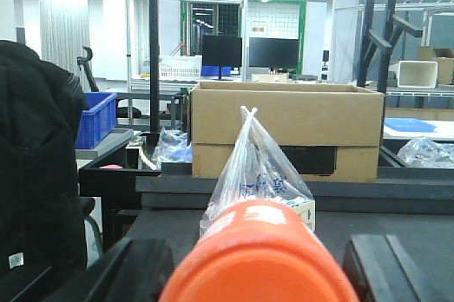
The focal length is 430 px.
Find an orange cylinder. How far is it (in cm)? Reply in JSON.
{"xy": [258, 299], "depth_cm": 8.0}
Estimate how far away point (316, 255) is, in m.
0.083
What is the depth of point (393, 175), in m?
1.218
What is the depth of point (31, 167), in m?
0.967
